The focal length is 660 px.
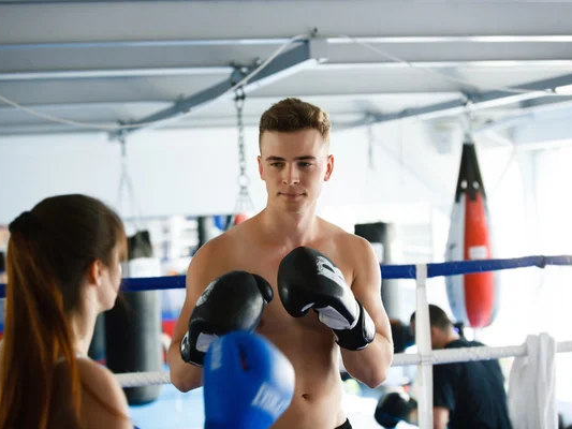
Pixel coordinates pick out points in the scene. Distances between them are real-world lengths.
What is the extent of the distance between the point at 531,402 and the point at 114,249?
65.8 inches

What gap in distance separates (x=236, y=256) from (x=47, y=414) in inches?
28.7

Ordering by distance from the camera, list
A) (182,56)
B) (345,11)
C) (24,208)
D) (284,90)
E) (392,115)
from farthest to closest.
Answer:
(24,208) > (392,115) > (284,90) > (182,56) > (345,11)

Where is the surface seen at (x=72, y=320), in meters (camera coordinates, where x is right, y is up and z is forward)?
(-0.33, -0.16, 1.01)

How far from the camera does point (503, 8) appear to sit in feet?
10.2

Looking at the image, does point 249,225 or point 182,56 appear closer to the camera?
point 249,225

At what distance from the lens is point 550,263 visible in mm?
2354

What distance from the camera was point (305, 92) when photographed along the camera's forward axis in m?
4.74

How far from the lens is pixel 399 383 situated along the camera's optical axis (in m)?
5.52

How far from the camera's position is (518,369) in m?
2.25

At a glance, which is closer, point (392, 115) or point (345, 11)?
point (345, 11)

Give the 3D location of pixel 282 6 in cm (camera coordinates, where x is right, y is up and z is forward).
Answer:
(-1, 90, 287)

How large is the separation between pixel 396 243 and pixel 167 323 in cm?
318

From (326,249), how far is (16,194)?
6.77m

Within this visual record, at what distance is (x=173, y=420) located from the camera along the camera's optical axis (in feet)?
18.2

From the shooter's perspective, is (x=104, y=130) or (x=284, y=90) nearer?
(x=284, y=90)

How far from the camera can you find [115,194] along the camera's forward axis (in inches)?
303

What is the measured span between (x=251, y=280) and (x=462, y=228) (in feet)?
12.9

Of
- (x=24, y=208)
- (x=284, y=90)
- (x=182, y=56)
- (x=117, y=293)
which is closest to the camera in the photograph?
(x=117, y=293)

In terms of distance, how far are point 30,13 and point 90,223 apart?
206 cm

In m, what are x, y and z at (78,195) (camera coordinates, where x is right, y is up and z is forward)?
(-0.32, 0.03, 1.03)

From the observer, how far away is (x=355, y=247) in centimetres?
164

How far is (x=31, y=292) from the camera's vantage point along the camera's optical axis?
960 mm
